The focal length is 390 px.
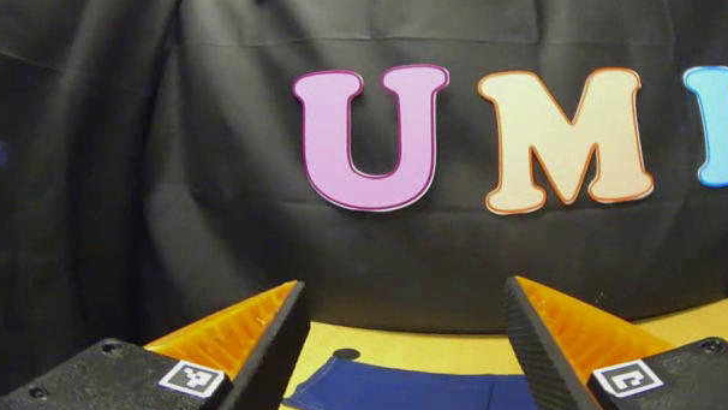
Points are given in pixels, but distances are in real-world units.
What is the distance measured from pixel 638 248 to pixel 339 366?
2.098ft

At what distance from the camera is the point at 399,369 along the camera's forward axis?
2.176 feet

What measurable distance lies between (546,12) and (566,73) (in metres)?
0.174

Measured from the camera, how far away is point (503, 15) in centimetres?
66.5

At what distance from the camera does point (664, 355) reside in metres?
0.071

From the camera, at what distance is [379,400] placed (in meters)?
0.556

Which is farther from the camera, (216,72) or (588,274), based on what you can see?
(216,72)

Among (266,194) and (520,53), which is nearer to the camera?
(520,53)

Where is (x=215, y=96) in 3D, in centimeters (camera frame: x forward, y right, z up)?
(83.1, -35.9, 27.1)

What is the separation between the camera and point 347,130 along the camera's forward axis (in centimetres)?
74.2

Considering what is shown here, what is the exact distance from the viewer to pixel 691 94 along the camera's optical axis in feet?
1.868

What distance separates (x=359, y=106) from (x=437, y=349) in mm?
587

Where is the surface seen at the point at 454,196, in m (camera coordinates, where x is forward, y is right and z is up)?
(0.706, 0.168, 0.015)

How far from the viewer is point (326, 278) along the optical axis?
0.814 m

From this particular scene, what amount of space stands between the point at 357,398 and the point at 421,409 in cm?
10.5

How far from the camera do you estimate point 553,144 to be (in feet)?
2.143

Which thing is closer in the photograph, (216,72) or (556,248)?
(556,248)
